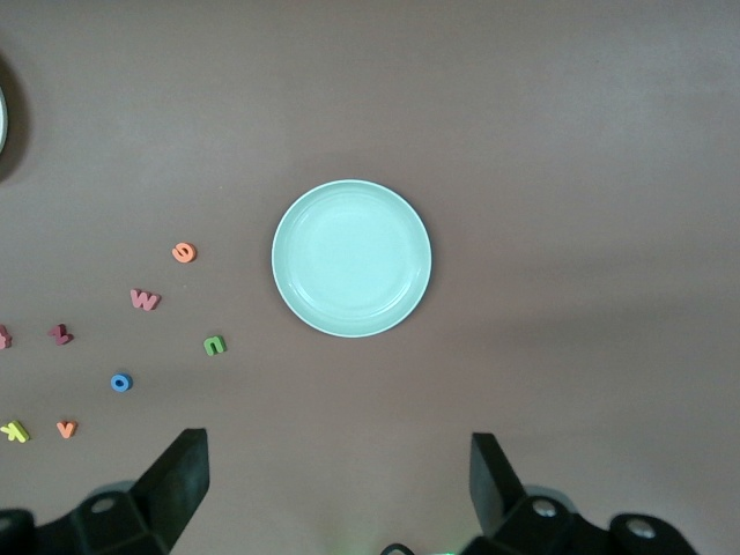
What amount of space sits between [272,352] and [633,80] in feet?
1.86

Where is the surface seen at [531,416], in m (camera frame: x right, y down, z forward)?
(0.221, 0.192, 0.623)

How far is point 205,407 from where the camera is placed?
633 mm

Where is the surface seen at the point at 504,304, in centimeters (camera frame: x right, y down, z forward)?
(17.3, 3.3, 58.9)

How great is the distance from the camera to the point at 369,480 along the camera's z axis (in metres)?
0.65

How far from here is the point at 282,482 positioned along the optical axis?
25.89 inches

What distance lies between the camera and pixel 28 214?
579 millimetres

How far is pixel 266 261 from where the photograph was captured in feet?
1.92

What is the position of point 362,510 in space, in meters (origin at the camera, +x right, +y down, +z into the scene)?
(-0.016, 0.345, 0.664)

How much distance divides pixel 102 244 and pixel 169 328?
0.14 m

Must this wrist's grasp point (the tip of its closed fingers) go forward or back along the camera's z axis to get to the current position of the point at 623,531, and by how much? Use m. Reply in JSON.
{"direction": "back", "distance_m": 0.068}

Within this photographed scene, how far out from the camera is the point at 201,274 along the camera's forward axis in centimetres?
59.1

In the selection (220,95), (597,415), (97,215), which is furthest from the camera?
(597,415)

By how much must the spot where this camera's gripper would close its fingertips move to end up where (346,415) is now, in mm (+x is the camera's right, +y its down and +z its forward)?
(-27, 132, 466)

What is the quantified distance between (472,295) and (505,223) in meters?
0.10

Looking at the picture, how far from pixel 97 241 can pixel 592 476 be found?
76.0 centimetres

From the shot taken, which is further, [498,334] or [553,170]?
[498,334]

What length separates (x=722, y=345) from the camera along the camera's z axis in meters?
0.59

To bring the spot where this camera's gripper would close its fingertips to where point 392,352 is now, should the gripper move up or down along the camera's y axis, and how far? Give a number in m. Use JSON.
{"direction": "down", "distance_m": 0.039}

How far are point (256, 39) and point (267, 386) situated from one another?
44.5cm

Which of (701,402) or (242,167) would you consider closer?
(242,167)

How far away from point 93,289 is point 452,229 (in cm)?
48.6

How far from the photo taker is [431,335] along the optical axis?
0.60m

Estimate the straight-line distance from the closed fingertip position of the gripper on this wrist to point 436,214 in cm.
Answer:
43.6

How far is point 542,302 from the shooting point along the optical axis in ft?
1.93

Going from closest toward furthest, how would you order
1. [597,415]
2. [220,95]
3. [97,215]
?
[220,95] → [97,215] → [597,415]

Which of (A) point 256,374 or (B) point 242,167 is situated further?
(A) point 256,374
